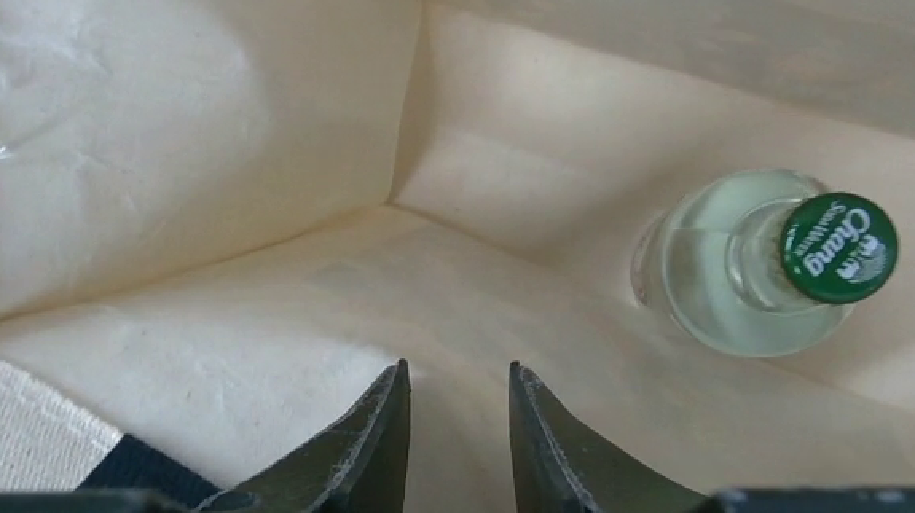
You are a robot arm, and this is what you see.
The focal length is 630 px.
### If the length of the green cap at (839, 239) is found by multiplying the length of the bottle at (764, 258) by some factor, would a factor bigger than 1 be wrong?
yes

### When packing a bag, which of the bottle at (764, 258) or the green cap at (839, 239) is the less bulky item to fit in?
the green cap

